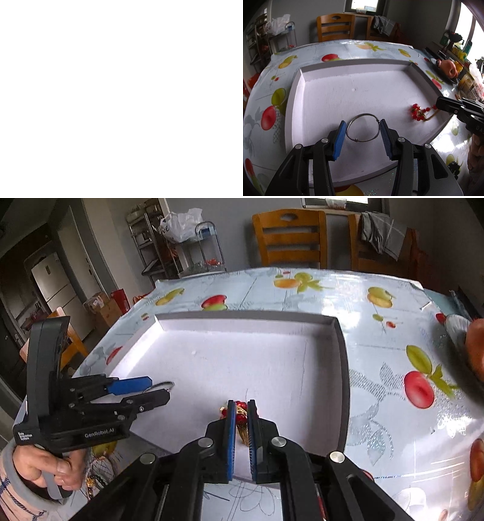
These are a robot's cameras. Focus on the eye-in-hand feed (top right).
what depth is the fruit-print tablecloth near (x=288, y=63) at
0.210 m.

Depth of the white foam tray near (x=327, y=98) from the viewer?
0.153 m.

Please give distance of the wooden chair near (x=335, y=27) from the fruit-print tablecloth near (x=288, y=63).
0.828 m.

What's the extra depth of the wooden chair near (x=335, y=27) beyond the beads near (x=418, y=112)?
0.580 m.

